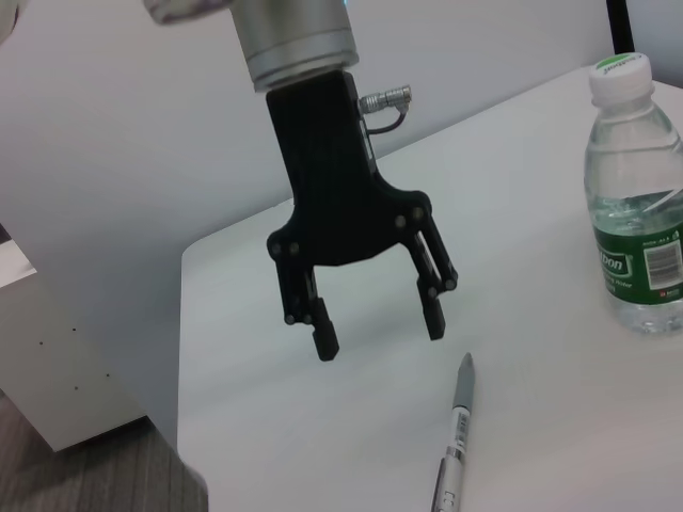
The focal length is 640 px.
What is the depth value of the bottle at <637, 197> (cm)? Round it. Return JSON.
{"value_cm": 37}
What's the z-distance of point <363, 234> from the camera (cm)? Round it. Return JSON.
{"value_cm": 38}
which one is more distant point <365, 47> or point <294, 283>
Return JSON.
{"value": "point <365, 47>"}
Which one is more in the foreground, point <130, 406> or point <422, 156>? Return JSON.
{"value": "point <422, 156>"}
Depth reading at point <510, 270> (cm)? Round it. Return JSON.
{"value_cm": 54}
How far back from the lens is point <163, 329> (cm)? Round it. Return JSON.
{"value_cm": 90}
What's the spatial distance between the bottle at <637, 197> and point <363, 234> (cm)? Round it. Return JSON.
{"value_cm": 16}
